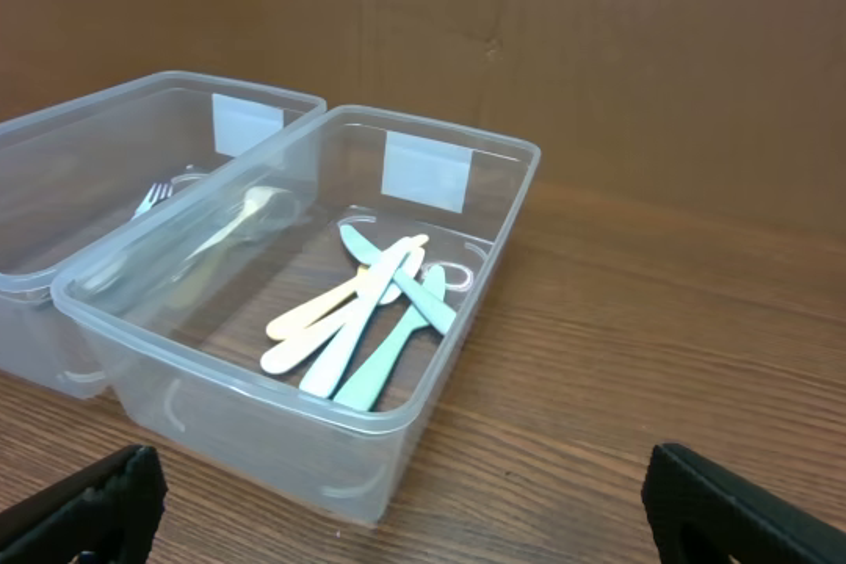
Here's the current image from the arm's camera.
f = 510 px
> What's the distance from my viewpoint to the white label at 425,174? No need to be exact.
Roughly 47 centimetres from the viewpoint.
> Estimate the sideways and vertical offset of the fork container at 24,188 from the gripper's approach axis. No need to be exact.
Go 30 centimetres to the left and 3 centimetres down.
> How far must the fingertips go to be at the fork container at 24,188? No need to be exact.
It measures 44 centimetres.
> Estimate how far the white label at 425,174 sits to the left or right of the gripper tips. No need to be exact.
Maybe 2 centimetres to the right.
